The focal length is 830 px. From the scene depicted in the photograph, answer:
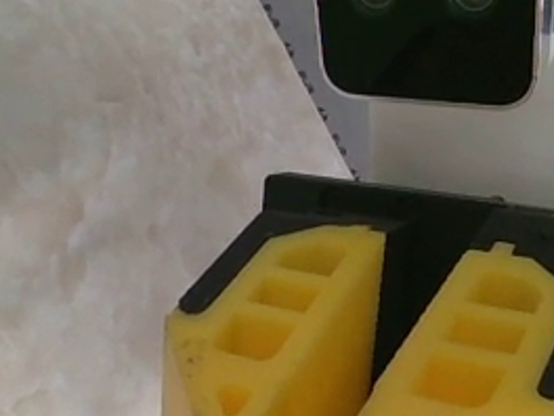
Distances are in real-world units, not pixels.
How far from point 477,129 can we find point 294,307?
60 mm

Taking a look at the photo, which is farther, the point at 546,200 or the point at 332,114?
the point at 332,114

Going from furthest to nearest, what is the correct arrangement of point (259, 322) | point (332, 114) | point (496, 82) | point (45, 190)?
point (332, 114) → point (45, 190) → point (496, 82) → point (259, 322)

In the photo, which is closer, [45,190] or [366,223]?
[366,223]

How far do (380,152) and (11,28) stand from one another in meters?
0.252

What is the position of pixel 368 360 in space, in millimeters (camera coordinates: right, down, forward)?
(16, 27, 146)

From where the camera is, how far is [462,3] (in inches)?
5.91

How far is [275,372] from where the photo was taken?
0.376 feet

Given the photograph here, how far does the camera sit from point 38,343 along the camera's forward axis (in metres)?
0.322

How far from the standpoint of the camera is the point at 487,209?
15.6 cm

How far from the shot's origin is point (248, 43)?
0.566 metres

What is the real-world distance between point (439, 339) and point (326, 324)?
0.058ft

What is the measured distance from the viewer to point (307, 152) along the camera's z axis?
58.3 centimetres

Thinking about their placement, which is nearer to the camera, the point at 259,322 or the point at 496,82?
the point at 259,322

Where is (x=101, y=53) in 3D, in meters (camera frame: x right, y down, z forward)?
(-0.088, -0.077, 0.426)

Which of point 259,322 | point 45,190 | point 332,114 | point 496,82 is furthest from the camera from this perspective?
point 332,114

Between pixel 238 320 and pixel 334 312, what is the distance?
0.049ft

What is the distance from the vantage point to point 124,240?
0.387 meters

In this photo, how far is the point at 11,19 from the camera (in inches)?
14.90

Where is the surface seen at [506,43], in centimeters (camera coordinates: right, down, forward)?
(4.1, -2.9, 15.0)

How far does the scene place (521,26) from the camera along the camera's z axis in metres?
0.148

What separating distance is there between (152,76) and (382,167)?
29.7 cm
